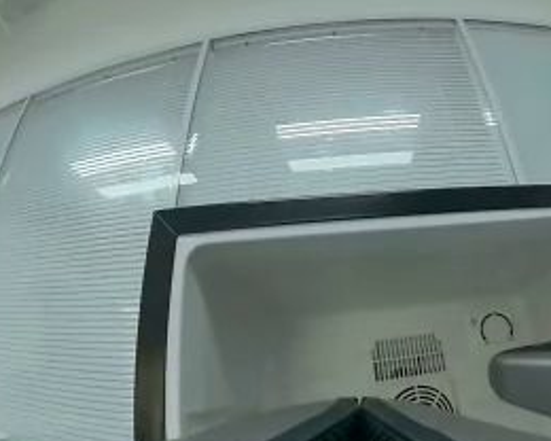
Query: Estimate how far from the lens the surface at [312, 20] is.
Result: 123.7 cm
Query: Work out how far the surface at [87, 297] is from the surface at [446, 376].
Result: 107.0 cm
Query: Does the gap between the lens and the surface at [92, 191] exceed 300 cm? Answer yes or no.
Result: No
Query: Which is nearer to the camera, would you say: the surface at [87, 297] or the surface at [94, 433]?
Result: The surface at [94, 433]
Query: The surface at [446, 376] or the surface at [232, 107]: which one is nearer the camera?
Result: The surface at [446, 376]
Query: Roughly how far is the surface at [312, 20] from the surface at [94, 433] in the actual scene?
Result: 168.9 cm
